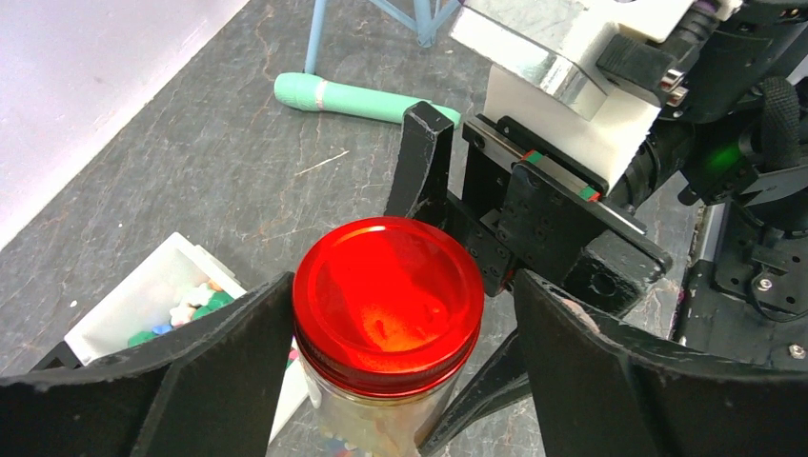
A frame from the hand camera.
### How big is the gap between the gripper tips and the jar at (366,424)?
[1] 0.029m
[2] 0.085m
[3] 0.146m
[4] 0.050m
4

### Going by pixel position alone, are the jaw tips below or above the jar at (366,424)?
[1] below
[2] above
2

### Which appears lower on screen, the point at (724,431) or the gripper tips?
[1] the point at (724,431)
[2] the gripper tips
1

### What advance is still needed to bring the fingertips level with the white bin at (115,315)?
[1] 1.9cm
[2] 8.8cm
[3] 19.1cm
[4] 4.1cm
2

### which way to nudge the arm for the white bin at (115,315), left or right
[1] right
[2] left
2

